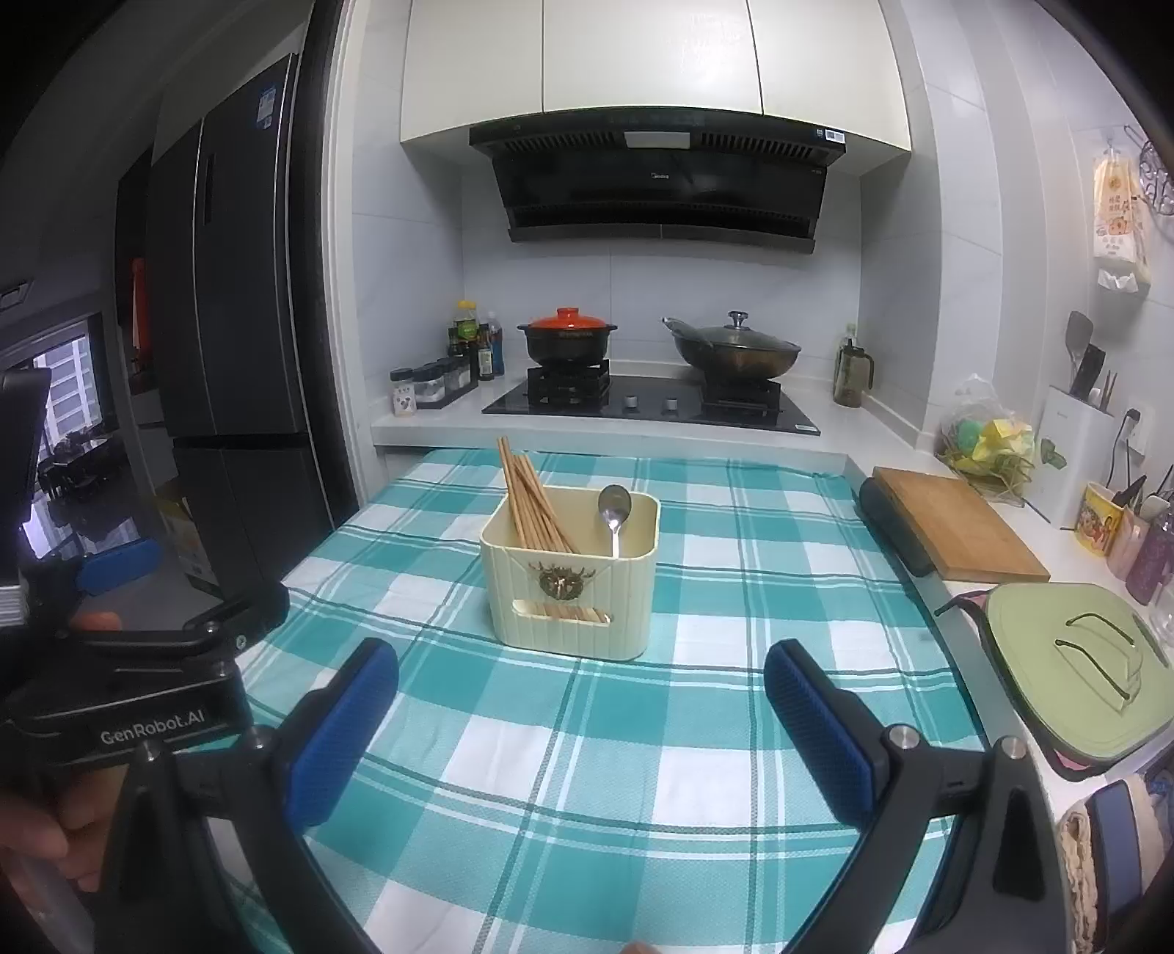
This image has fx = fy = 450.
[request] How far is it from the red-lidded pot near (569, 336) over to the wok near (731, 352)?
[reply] 0.380 m
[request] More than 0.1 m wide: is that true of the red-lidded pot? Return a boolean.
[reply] true
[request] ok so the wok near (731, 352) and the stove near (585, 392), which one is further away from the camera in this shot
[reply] the stove
